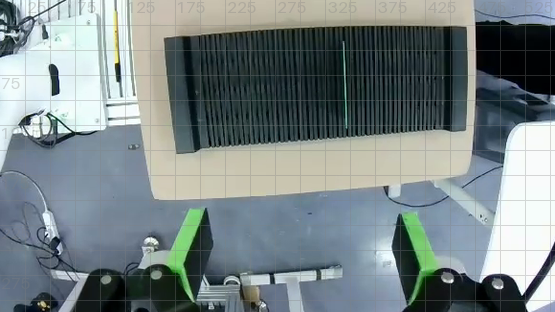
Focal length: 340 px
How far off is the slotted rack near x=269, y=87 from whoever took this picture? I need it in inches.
Roughly 20.9 in
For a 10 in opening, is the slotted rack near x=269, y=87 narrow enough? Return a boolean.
True
